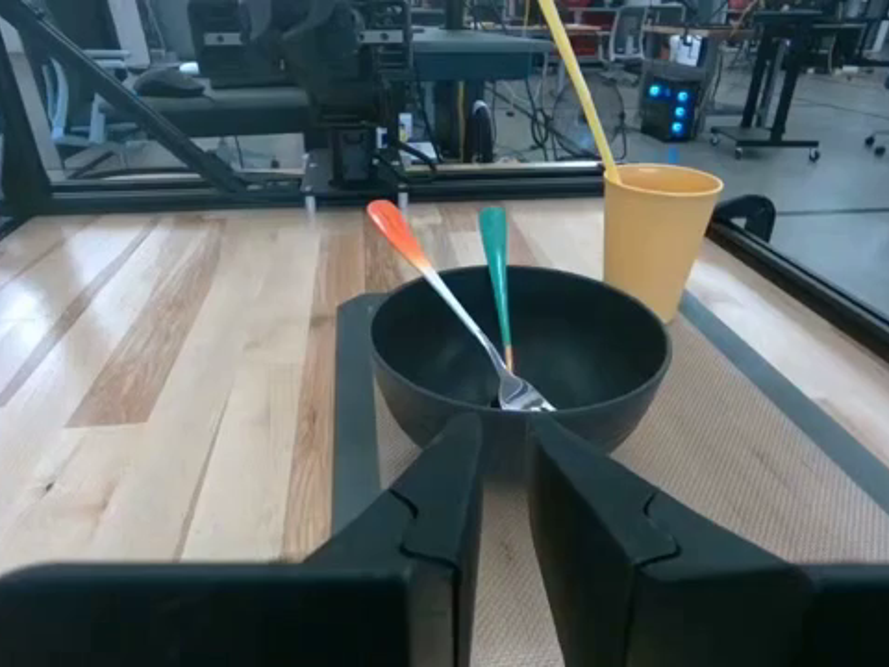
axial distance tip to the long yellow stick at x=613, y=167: 33.0 cm
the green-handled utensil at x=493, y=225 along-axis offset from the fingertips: 26.7 cm
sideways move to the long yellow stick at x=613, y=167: right: 10.3 cm
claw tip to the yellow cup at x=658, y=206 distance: 32.8 cm
